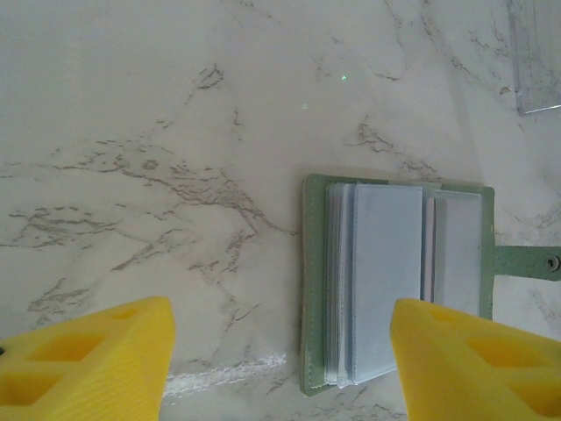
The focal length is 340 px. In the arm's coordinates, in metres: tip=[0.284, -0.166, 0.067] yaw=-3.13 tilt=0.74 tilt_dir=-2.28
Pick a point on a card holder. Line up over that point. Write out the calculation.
Card holder: at (394, 281)
Where the gripper would land: (213, 280)
Gap right in the image ≈ 0.090 m
Gap up in the image ≈ -0.005 m
Image right, in the arm's axes = (cos(yaw), sin(yaw)) = (cos(-3.13), sin(-3.13)) = (-1.000, -0.012)
Image up, in the arm's axes = (-sin(yaw), cos(yaw)) = (0.012, -1.000)
Move = gap right × image right + gap up × image up = 0.090 × (-1.000, -0.012) + (-0.005) × (0.012, -1.000) = (-0.090, 0.004) m
Target = tip + move = (0.284, -0.166) + (-0.090, 0.004) = (0.194, -0.162) m
Length of the move = √((-0.090)² + 0.004²) = 0.090 m
Already lined up (within 0.02 m)? 0.090 ≥ 0.02, so no
